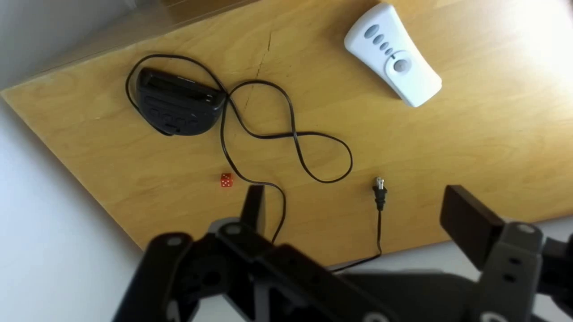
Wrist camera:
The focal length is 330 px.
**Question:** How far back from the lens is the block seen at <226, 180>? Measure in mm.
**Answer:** That's 500 mm.

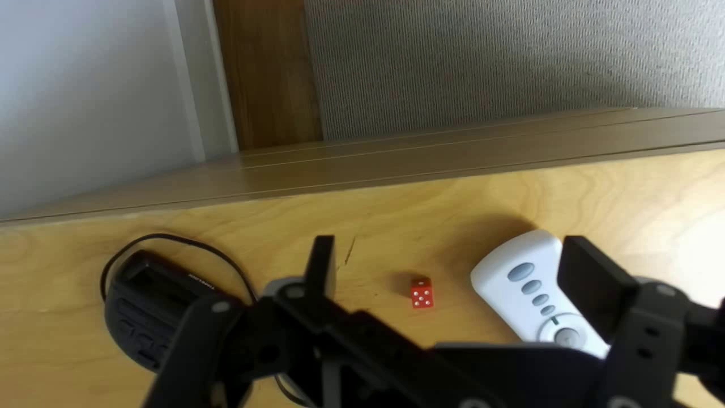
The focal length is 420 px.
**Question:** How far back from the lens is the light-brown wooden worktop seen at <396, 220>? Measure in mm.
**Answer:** That's 288 mm.

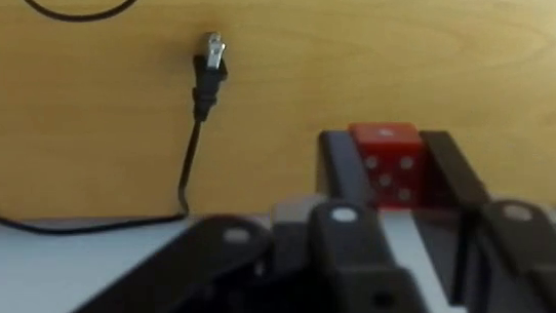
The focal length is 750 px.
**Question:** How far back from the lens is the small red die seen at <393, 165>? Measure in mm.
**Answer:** That's 160 mm.

